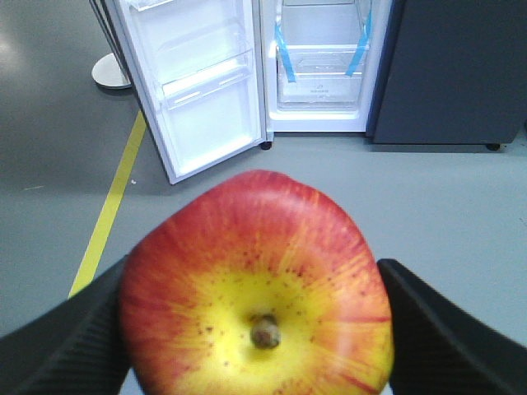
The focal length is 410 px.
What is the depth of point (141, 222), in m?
1.347
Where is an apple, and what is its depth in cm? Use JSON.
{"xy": [253, 295], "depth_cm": 9.6}
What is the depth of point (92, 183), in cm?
147.0
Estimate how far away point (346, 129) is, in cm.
151.4
